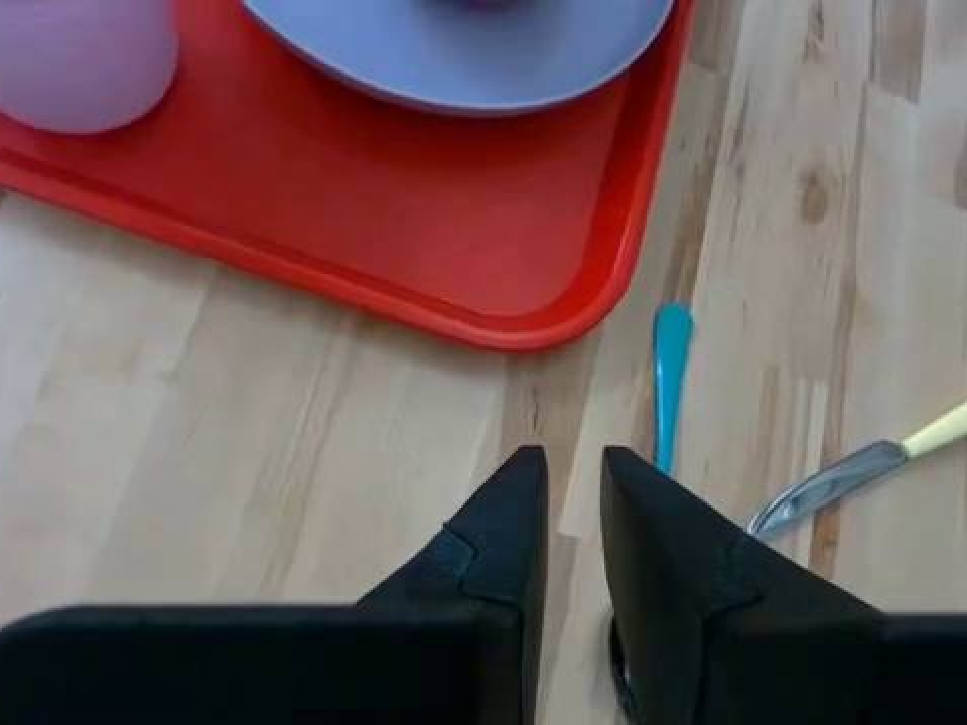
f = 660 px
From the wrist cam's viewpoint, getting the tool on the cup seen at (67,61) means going up.
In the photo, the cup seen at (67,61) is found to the left of the gripper.
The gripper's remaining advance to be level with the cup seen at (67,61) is six inches.
